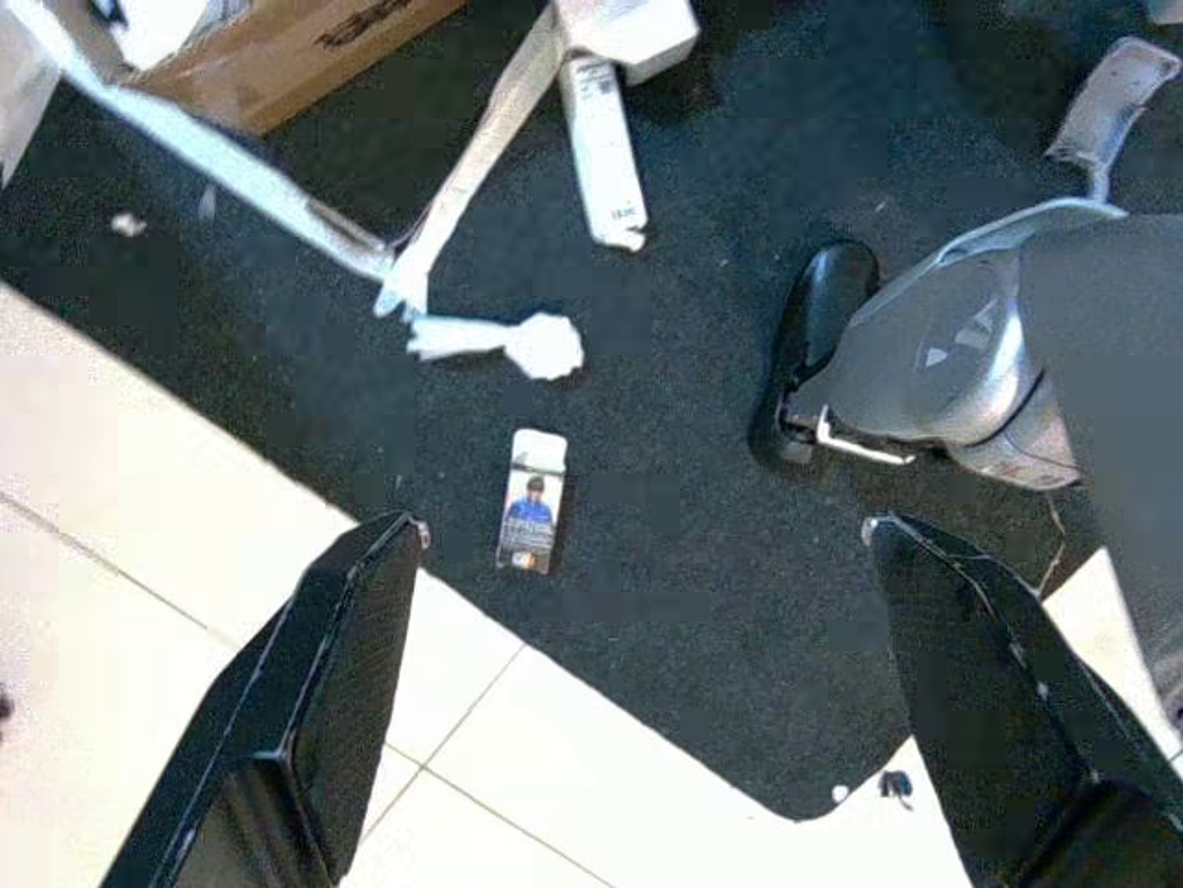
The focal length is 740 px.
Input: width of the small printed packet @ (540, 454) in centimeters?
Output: About 4.8 cm.
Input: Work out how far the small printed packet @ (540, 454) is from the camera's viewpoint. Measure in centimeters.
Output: About 63.9 cm.
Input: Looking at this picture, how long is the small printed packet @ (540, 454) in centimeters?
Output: About 12.1 cm.
